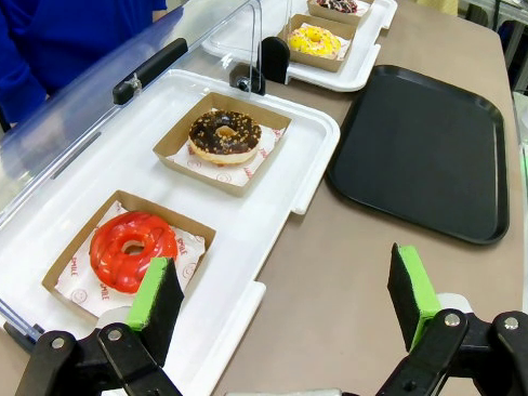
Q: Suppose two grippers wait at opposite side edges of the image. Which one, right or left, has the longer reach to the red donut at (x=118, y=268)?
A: right
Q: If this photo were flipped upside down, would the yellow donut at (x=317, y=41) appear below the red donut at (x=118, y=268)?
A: yes
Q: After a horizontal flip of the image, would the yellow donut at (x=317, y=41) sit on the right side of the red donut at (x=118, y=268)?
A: no
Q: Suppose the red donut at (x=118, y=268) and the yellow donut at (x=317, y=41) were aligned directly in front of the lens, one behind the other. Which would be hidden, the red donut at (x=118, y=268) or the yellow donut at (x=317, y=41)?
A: the yellow donut
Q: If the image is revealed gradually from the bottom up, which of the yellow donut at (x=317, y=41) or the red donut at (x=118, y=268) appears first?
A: the red donut
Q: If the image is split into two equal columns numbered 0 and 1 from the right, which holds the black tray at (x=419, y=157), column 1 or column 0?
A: column 0
